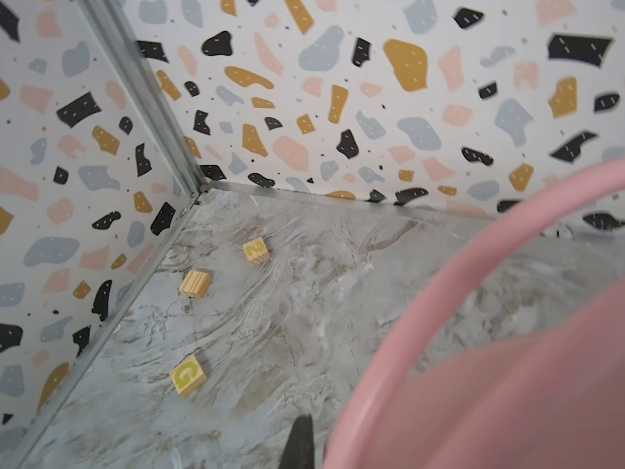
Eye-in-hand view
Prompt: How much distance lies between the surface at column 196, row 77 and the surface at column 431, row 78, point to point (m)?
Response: Estimated: 0.312 m.

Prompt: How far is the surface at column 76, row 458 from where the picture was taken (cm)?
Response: 34.6 cm from the camera.

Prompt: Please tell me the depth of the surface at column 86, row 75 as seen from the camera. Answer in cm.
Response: 44.2 cm or so.

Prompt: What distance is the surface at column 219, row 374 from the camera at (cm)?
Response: About 37.5 cm.

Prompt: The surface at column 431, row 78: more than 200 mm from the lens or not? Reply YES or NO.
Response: YES

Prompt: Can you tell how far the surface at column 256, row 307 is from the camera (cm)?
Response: The surface at column 256, row 307 sits about 42.0 cm away.

